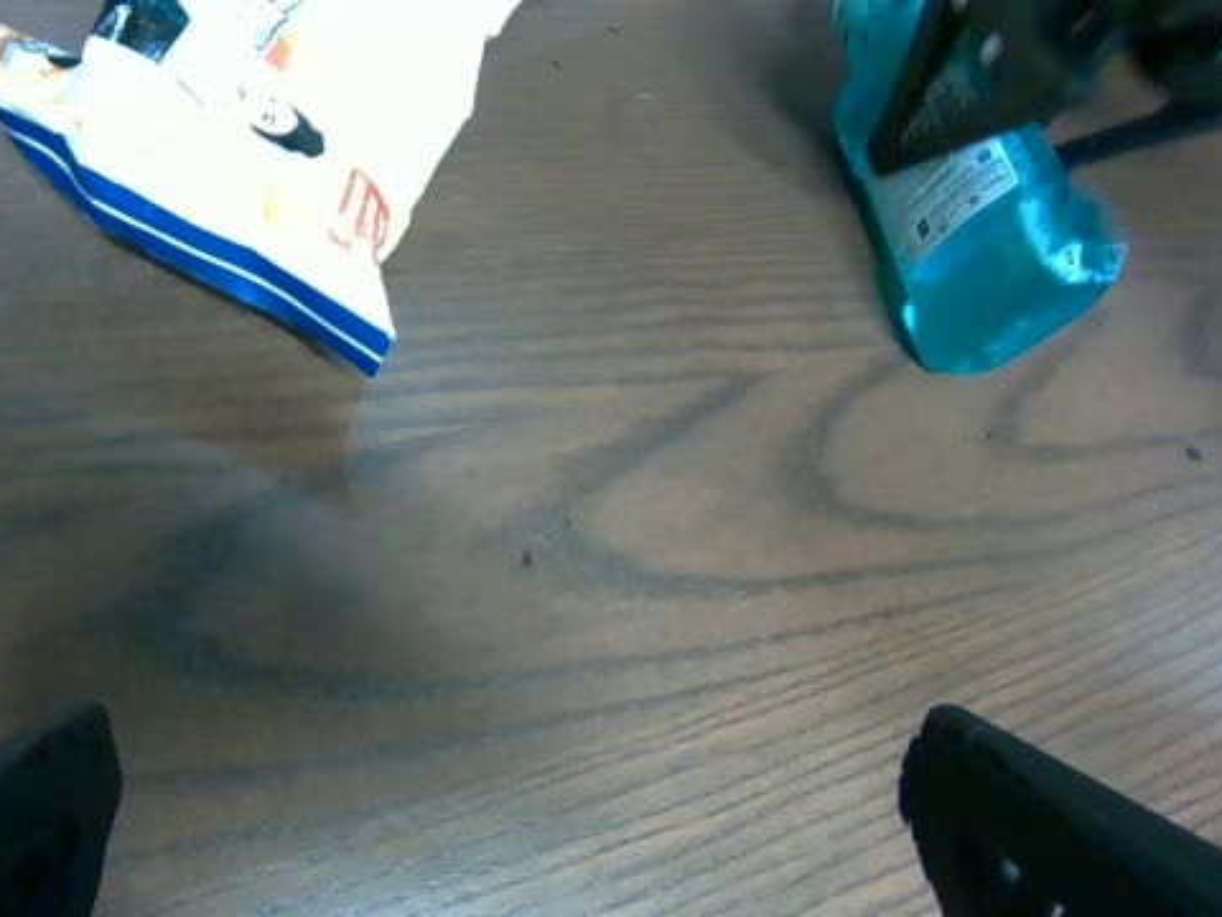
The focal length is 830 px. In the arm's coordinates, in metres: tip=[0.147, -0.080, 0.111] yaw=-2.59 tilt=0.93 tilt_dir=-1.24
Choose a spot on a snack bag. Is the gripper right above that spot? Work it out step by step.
Snack bag: pixel (243, 126)
Where the gripper would land: (360, 800)
Offset right in the picture ≈ -0.049 m
Offset up in the picture ≈ 0.153 m
Picture right, in the arm's axes = (cos(yaw), sin(yaw)) = (cos(-2.59), sin(-2.59)) = (-0.852, -0.524)
Picture up, in the arm's axes = (-sin(yaw), cos(yaw)) = (0.524, -0.852)
Move = offset right × picture right + offset up × picture up = -0.049 × (-0.852, -0.524) + 0.153 × (0.524, -0.852) = (0.122, -0.105) m
Target = tip + move = (0.147, -0.080) + (0.122, -0.105) = (0.269, -0.185) m
Distance to move = √(0.122² + (-0.105)²) = 0.161 m
Lined up (within 0.02 m)? 0.161 ≥ 0.02, so no
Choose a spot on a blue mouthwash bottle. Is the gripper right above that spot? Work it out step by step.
Blue mouthwash bottle: pixel (1001, 250)
Where the gripper would land: (360, 800)
Offset right in the picture ≈ 0.189 m
Offset up in the picture ≈ 0.169 m
Picture right, in the arm's axes = (cos(yaw), sin(yaw)) = (cos(-2.59), sin(-2.59)) = (-0.852, -0.524)
Picture up, in the arm's axes = (-sin(yaw), cos(yaw)) = (0.524, -0.852)
Move = offset right × picture right + offset up × picture up = 0.189 × (-0.852, -0.524) + 0.169 × (0.524, -0.852) = (-0.072, -0.243) m
Target = tip + move = (0.147, -0.080) + (-0.072, -0.243) = (0.075, -0.323) m
Distance to move = √((-0.072)² + (-0.243)²) = 0.253 m
Lined up (within 0.02 m)? 0.253 ≥ 0.02, so no
